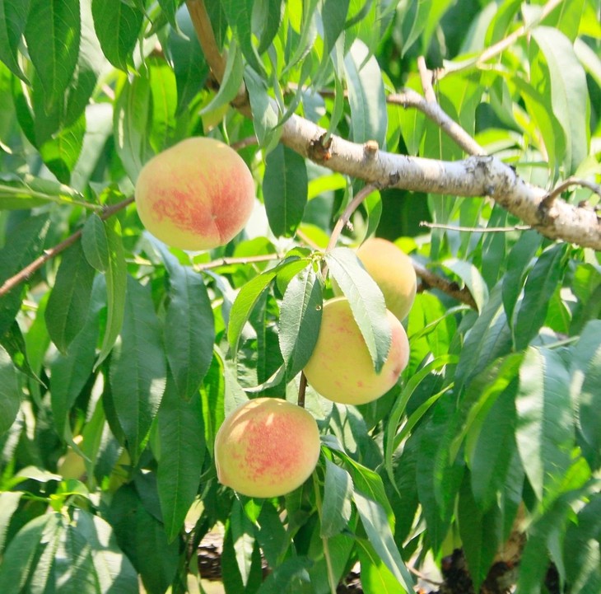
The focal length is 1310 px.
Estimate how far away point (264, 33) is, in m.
0.652
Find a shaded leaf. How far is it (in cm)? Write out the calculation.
Location: (285, 189)
Edges: (282, 144), (286, 236)
Size in pixels = sqrt((286 - 282)^2 + (236 - 144)^2) = 92 px
Physical size: about 6.3 cm
Depth = focal length * physical size / size in pixels = 1310 * 6.3 / 92 = 89.7 cm
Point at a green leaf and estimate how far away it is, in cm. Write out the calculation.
Location: (137, 367)
Edges: (134, 461), (139, 285)
Size in pixels = sqrt((139 - 134)^2 + (461 - 285)^2) = 176 px
Physical size: about 11.3 cm
Depth = focal length * physical size / size in pixels = 1310 * 11.3 / 176 = 84.1 cm
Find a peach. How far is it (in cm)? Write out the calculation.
Location: (195, 194)
Edges: (137, 208), (253, 180)
Size in pixels = sqrt((253 - 137)^2 + (208 - 180)^2) = 119 px
Physical size: about 6.8 cm
Depth = focal length * physical size / size in pixels = 1310 * 6.8 / 119 = 74.9 cm
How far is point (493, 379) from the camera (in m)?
0.796
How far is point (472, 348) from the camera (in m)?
0.840
